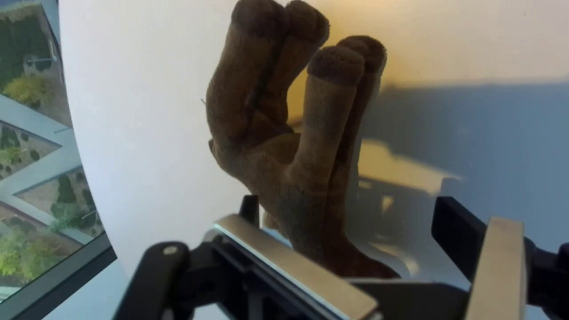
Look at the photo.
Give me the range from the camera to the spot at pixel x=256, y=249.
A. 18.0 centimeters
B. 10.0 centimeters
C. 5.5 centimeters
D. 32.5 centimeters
B.
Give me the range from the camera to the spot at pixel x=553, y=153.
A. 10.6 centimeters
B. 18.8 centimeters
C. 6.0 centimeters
B.
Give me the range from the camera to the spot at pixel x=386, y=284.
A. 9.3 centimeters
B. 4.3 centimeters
A.
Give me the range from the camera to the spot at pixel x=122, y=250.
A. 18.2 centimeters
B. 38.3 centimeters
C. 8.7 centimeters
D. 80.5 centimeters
B.
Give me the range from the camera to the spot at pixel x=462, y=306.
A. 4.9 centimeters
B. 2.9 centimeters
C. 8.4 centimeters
C.
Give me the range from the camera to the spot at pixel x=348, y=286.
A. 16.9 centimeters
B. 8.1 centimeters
B.
